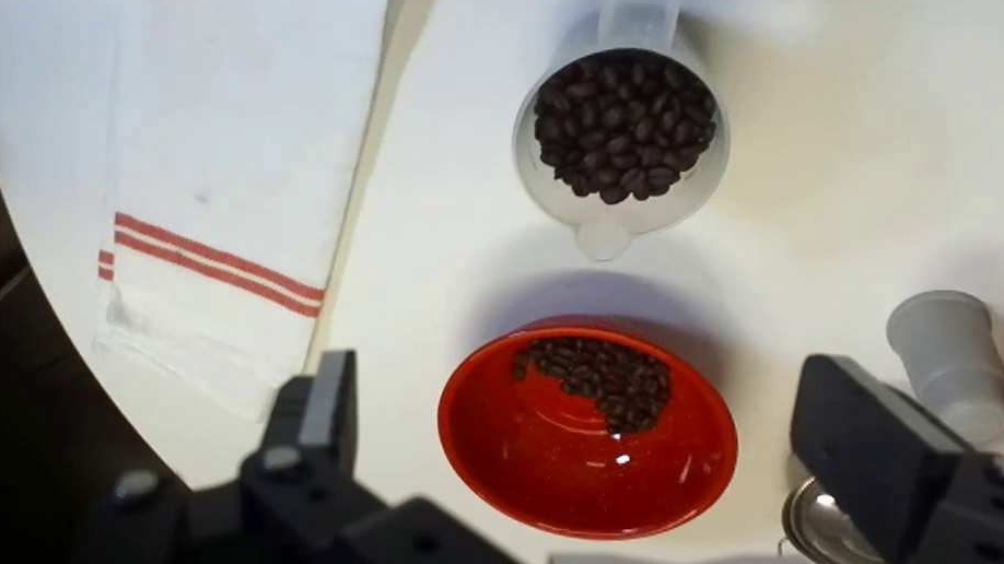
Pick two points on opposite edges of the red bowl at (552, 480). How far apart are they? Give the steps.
True span ≈ 16.6 cm
Opposite edges: (438, 417), (737, 447)
Span in pixels = √((737 - 438)² + (447 - 417)²) = 301 px
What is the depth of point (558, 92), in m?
0.335
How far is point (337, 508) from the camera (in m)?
0.105
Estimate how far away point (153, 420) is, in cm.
64.5
